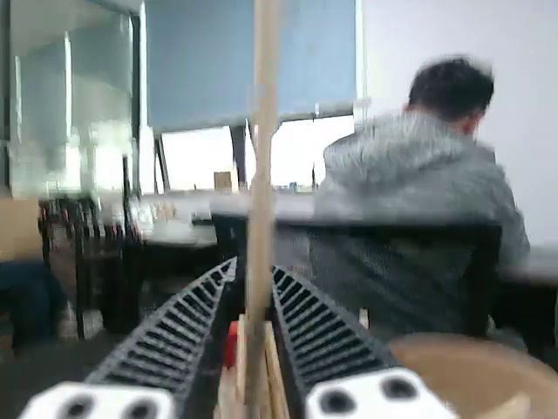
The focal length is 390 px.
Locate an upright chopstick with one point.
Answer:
(262,131)

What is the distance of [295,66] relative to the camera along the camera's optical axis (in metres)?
2.396

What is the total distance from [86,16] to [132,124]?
833 millimetres

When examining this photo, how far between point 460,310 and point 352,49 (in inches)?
75.17

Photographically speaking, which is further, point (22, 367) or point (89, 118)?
point (89, 118)

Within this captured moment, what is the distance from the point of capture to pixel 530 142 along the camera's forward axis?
5.478 feet

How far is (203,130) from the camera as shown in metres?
2.717

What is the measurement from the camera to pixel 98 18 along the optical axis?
116.34 inches

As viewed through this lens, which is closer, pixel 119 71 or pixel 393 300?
pixel 393 300

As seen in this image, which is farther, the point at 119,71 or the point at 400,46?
the point at 119,71

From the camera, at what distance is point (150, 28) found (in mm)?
2951

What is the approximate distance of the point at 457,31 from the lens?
6.104 feet

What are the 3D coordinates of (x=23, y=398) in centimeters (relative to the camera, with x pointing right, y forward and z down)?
(-29.2, 45.8, 22.5)

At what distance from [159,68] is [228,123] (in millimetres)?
769

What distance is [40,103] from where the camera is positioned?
2743 millimetres

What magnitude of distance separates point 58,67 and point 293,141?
5.837 ft

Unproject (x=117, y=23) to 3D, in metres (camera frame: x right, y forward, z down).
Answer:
(-1.190, 3.022, -1.382)

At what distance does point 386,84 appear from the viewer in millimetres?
2049
